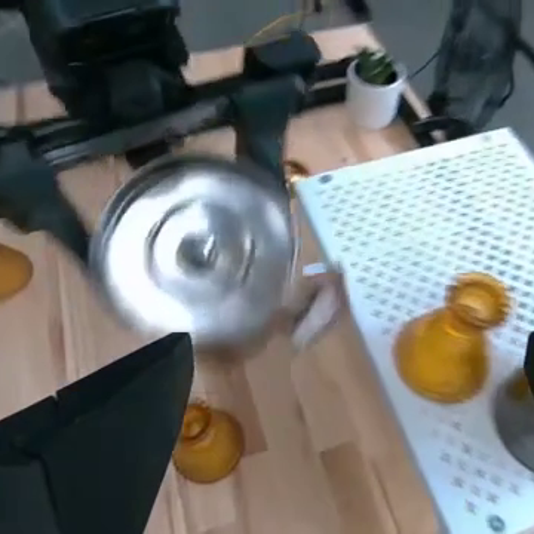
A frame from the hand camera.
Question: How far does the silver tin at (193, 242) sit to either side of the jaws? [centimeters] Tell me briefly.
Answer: Something like 5.9 centimetres left.

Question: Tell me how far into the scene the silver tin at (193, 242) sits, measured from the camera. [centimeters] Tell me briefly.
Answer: I'd say 18.0 centimetres.

